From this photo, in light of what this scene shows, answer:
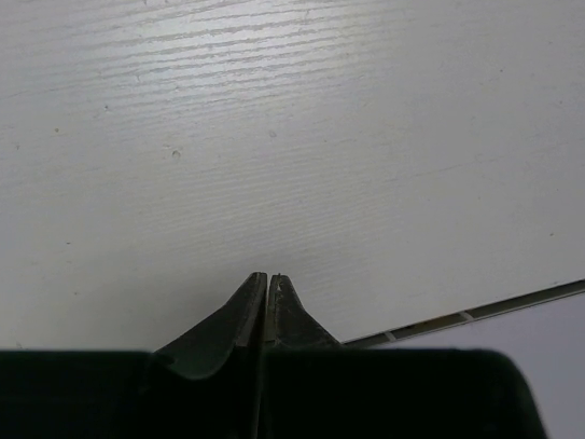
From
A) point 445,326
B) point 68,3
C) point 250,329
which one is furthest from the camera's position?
point 445,326

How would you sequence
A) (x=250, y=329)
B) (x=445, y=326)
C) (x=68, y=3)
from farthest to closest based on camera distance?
(x=445, y=326), (x=68, y=3), (x=250, y=329)

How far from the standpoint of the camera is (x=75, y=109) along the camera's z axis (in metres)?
0.221

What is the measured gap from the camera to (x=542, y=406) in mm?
295

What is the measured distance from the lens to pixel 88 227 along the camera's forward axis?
0.757 feet

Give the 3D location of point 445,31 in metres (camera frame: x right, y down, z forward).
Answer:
(0.088, -0.107, 0.247)

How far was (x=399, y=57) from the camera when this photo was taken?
0.804 ft

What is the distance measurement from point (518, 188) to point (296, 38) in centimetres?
16.5

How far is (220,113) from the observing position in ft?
0.767

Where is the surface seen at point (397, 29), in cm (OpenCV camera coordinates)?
(5.9, -10.7, 24.2)

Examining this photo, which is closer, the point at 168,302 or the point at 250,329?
the point at 250,329

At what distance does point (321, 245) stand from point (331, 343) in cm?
16.7

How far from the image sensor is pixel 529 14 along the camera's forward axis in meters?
0.254

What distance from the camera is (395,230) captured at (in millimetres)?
259

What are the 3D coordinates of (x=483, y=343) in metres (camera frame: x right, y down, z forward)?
(0.127, 0.082, 0.279)

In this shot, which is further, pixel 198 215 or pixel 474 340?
pixel 474 340

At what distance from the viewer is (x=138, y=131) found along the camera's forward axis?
0.228 metres

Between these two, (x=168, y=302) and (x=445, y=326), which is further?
(x=445, y=326)

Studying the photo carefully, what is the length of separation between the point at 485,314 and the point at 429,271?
0.053 m

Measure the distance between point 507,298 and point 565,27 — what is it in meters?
0.169

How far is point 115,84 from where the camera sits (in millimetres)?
223

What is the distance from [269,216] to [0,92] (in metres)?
0.154

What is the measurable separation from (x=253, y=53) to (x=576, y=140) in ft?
0.683
